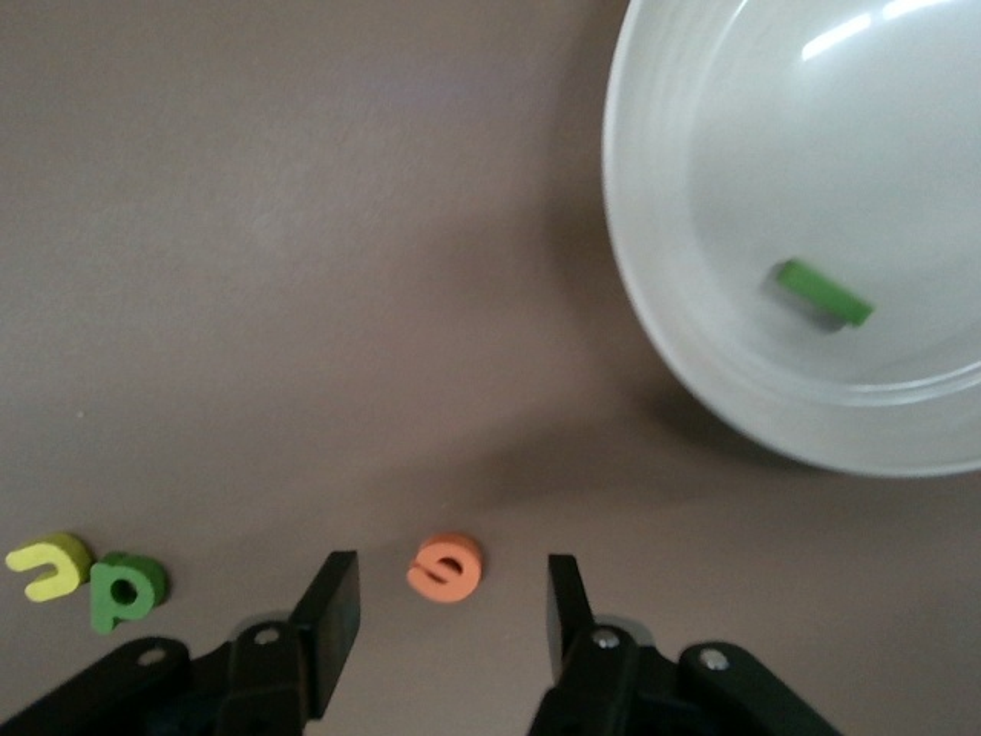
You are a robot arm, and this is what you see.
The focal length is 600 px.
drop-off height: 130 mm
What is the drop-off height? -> 130 mm
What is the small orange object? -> It is an orange letter-shaped piece that looks like an e or an a.
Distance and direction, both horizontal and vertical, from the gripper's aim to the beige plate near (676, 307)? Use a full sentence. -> Aligning the claw with the beige plate near (676, 307) in the tool frame takes 6.6 cm right and 7.6 cm up.
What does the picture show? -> A black gripper is over a brownish surface with small colourful letter-shaped pieces and a white dish holding a green piece.
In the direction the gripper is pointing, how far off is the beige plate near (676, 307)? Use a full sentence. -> Projected onto the approach axis, the distance from the fingertips to the beige plate near (676, 307) comes to 2.3 cm.
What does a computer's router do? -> A router passes data between networks, such as a home network and the internet.
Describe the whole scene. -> A white round dish sits at the upper right of a plain brownish surface, with a small green piece inside it. Near the bottom are an orange, a yellow and a green letter-shaped piece. Two black gripper fingers reach in from the bottom edge, with the orange piece near the gap between them.
